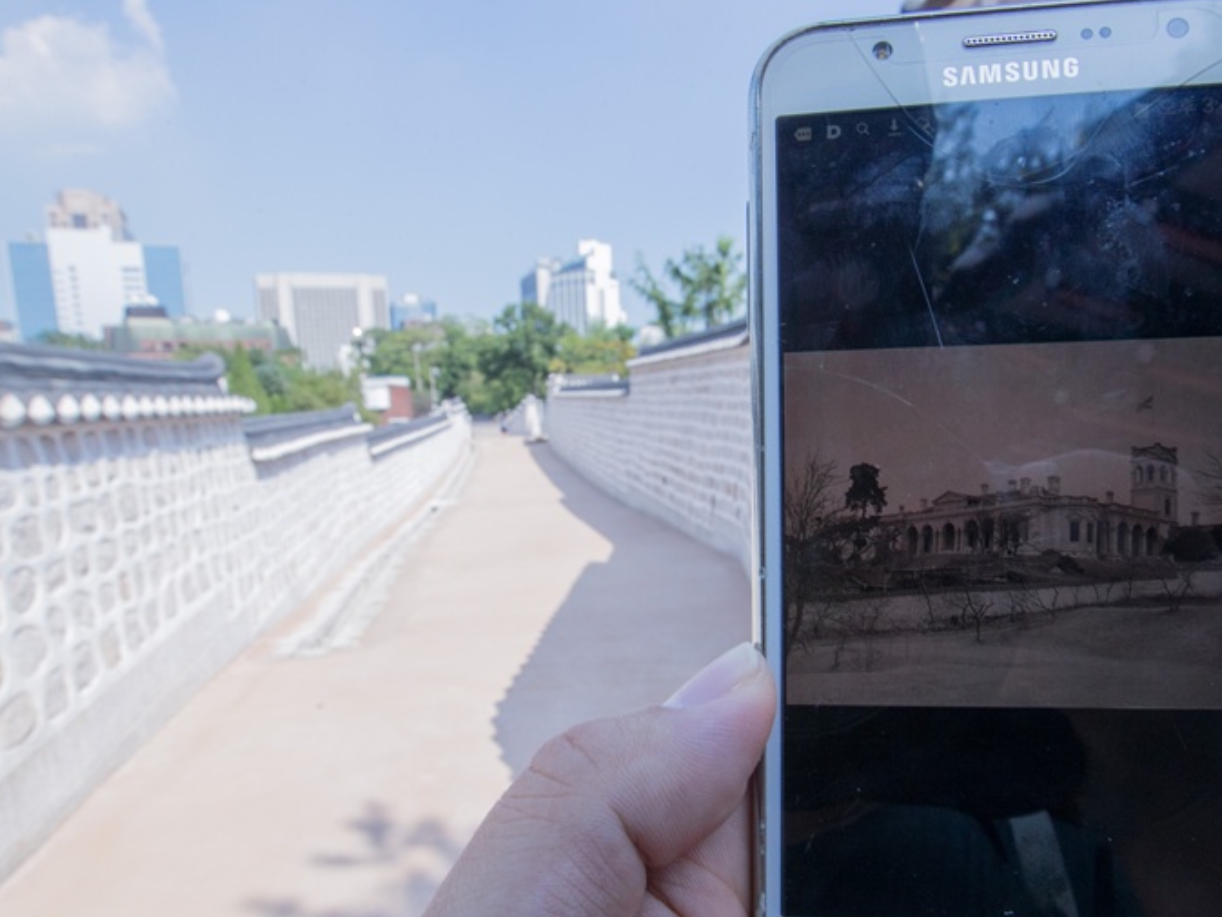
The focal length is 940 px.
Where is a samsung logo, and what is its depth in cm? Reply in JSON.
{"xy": [1010, 71], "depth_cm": 14.3}
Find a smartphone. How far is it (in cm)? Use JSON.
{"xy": [1032, 514], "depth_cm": 14.3}
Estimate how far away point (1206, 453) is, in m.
0.14
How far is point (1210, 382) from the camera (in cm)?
14.0
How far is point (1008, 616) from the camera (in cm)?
14.3
